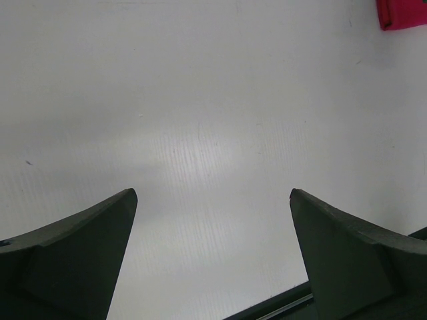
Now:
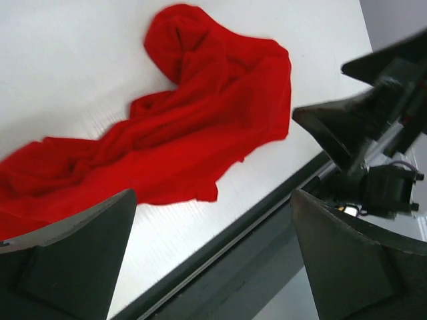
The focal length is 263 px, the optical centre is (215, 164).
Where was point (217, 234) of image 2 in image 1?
[274, 296]
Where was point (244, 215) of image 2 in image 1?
[303, 284]
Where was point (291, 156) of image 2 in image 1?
hidden
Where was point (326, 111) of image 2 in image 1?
moved
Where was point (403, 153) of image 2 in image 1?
out of view
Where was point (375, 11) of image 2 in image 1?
out of view
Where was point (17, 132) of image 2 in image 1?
[147, 161]
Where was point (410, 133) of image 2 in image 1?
moved
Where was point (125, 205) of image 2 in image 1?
on the gripper
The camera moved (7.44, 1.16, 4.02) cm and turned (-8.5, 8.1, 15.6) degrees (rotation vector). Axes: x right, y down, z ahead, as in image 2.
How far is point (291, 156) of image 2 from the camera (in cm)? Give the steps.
In image 1: hidden, so can't triangulate
Depth ≈ 47.4 cm
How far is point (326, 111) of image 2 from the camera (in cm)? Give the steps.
In image 1: it moved, so can't triangulate
Depth ≈ 22.2 cm
